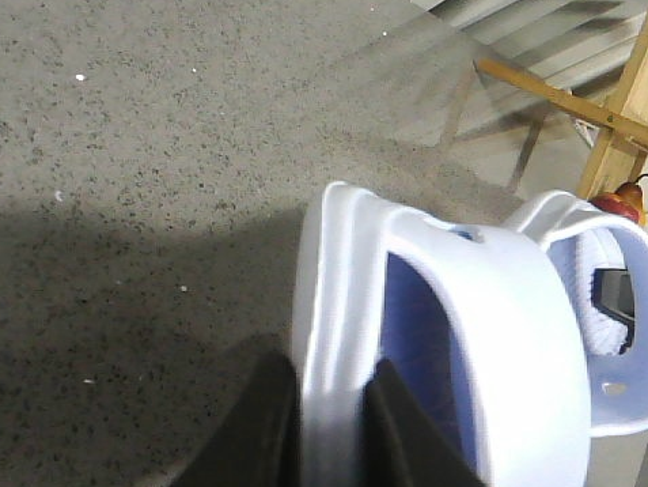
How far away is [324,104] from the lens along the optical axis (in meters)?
0.50

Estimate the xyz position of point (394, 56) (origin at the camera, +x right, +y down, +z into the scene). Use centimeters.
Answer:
(7.1, -18.8, 66.6)

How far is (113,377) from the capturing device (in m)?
0.27

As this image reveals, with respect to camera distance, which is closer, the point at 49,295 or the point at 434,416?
the point at 434,416

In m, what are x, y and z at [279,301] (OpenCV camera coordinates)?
(-0.025, 0.032, 0.372)

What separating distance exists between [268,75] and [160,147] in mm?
135

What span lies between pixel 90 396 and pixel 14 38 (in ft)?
0.49

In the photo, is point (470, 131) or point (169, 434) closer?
point (169, 434)

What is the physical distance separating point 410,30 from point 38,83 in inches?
20.88

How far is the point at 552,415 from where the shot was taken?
148 millimetres

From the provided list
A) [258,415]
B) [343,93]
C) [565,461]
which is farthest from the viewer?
[343,93]

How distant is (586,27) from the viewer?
1.06 metres

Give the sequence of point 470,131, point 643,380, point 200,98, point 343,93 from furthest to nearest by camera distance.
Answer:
1. point 470,131
2. point 343,93
3. point 200,98
4. point 643,380

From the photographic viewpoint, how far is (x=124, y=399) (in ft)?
0.88

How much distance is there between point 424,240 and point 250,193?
0.25m

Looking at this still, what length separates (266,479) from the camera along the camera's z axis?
0.08 m

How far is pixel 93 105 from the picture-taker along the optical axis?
0.30 m

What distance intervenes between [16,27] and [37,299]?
0.386 feet

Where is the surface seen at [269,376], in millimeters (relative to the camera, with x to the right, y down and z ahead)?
(-8, 20, 103)

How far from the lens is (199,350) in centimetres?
30.9

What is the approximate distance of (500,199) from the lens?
81.2 centimetres

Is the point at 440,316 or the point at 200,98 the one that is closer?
the point at 440,316

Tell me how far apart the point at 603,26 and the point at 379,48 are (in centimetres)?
61.6
